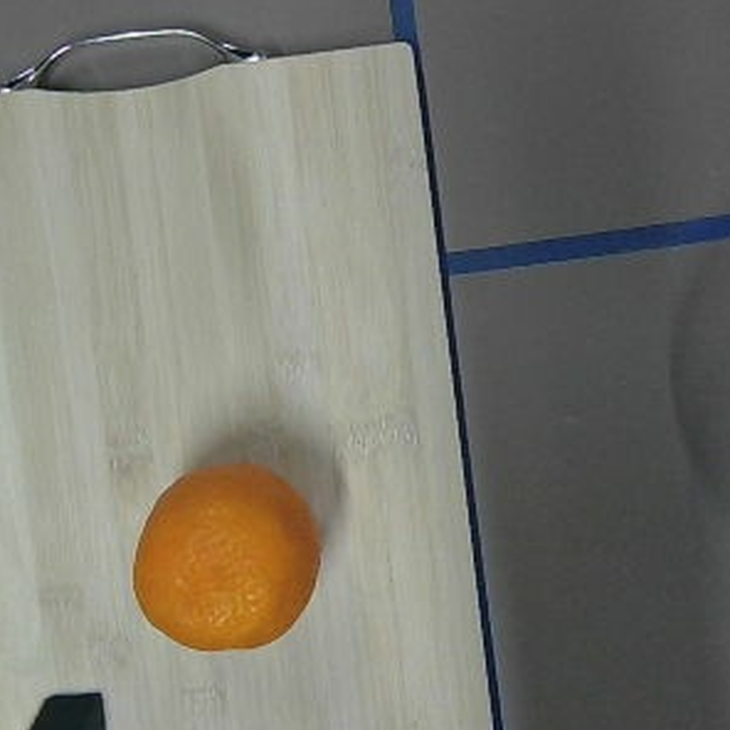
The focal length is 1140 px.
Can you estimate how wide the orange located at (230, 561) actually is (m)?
Approx. 0.070 m
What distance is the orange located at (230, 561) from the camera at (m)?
Approx. 0.419 m
